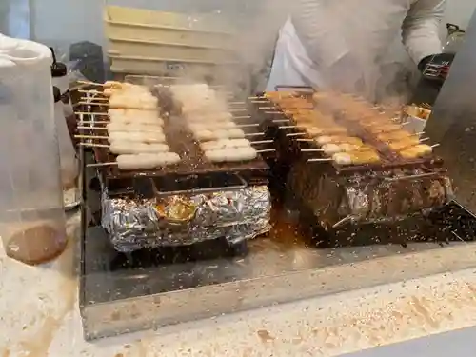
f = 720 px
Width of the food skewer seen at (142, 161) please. 0.03 metres.
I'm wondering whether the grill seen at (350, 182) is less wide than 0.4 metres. Yes.
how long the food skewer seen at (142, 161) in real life 0.18 metres.
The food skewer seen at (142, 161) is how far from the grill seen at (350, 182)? 0.43 metres.
